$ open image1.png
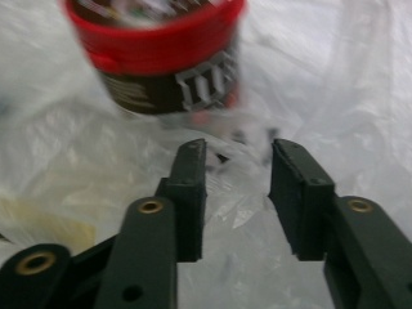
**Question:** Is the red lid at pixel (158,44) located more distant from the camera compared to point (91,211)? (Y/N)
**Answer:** N

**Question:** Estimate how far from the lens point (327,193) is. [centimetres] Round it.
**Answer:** 7 cm

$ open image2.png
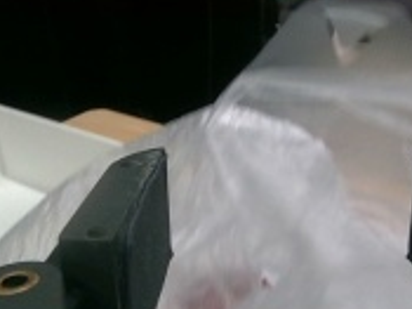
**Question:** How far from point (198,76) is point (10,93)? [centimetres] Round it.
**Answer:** 58 cm

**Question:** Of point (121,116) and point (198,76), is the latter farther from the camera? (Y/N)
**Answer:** Y

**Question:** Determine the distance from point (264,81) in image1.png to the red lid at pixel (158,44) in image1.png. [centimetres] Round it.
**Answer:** 9 cm

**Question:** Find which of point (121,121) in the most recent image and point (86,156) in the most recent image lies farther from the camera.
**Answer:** point (121,121) in the most recent image

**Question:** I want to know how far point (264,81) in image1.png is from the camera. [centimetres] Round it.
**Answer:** 17 cm

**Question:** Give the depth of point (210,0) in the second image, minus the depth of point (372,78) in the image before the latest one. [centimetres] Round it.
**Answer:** 140 cm

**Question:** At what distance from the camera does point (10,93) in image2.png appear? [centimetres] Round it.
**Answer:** 127 cm

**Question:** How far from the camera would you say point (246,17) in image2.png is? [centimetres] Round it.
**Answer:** 159 cm

